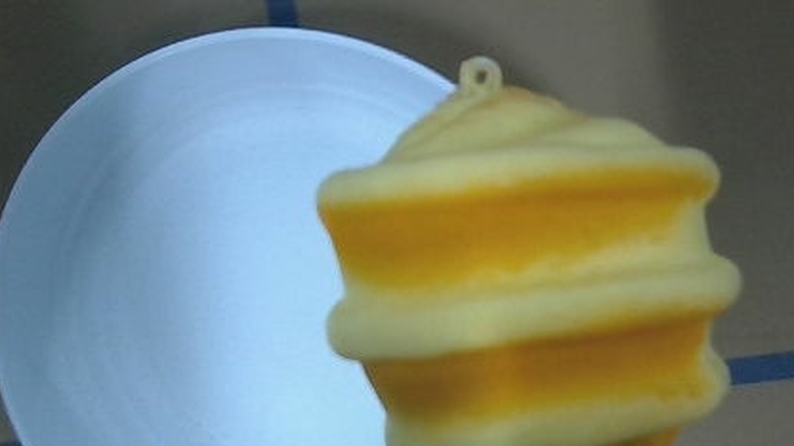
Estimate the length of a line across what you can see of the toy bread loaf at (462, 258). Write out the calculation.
Real size ≈ 6.0 cm
Opposite edges: (333, 175), (701, 414)
Size in the image = √((701 − 333)² + (414 − 175)²) = 439 px
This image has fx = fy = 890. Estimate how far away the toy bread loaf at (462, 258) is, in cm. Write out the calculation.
Depth = focal length × real size / size in the image = 890 × 6.0 / 439 = 12.2 cm
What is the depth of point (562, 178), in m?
0.116
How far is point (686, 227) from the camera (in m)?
0.122
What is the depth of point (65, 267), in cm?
30.6
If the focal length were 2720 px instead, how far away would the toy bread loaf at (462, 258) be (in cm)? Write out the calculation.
Depth = focal length × real size / size in the image = 2720 × 6.0 / 439 = 37.2 cm
